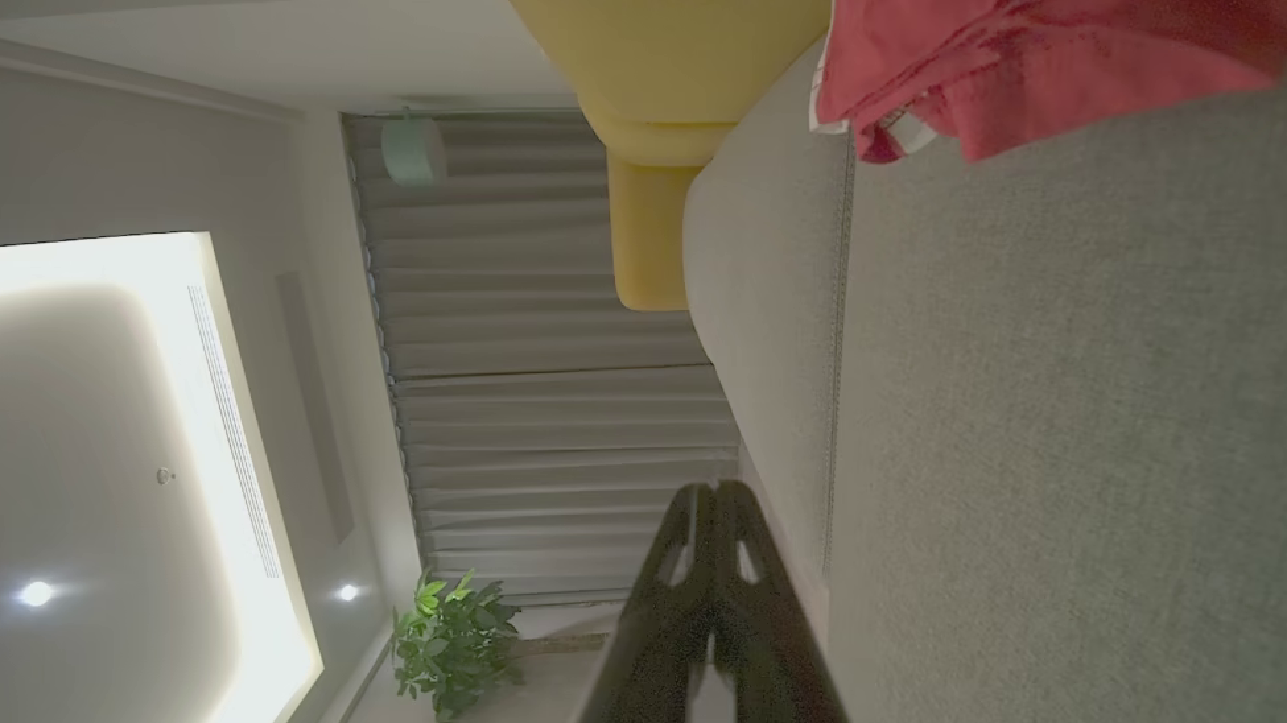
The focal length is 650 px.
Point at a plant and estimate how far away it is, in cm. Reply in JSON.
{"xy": [450, 651], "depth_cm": 337.6}
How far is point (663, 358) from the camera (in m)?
3.815
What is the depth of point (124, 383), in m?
2.137
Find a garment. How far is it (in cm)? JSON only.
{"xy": [1038, 60], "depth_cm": 12.0}
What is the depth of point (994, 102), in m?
0.130
